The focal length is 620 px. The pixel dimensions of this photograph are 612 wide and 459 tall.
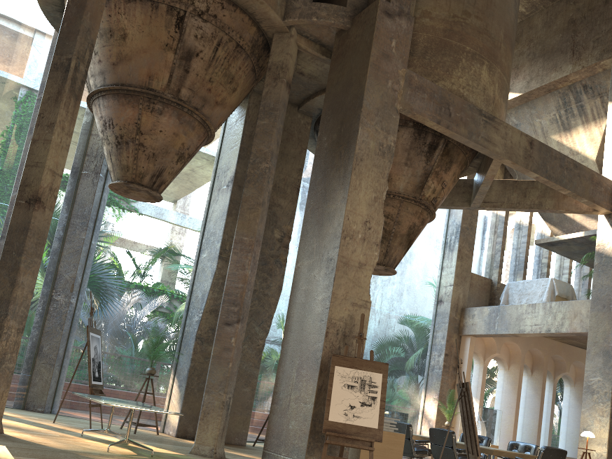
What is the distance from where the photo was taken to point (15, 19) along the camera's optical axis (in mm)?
43817

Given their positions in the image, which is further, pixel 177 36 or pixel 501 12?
pixel 501 12

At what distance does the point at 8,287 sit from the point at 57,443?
189cm

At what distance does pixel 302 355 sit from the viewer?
7.81 meters

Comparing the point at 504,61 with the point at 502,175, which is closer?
the point at 504,61

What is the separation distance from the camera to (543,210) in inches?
512

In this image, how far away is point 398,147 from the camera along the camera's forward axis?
11171 millimetres

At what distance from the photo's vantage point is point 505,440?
15823mm

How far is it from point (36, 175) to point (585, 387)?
10353 mm

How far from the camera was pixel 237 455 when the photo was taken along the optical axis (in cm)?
888

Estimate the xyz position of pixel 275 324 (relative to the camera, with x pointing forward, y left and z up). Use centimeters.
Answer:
(4817, 241, -750)

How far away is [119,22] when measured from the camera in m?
9.03

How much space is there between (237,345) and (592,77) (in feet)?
36.1

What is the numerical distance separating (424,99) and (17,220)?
20.8 feet

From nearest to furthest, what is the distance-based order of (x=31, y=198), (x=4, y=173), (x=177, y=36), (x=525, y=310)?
(x=31, y=198)
(x=177, y=36)
(x=525, y=310)
(x=4, y=173)

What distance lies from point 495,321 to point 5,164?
37642mm

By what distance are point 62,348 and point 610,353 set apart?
33.7 ft

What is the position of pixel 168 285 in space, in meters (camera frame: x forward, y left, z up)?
(49.12, 10.99, -4.47)

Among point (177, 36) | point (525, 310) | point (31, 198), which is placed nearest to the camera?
point (31, 198)

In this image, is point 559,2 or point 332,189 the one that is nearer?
point 332,189

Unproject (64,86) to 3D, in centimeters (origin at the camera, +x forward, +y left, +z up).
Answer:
(778, 294, 172)

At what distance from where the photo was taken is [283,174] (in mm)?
11707

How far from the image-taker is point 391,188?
11292mm
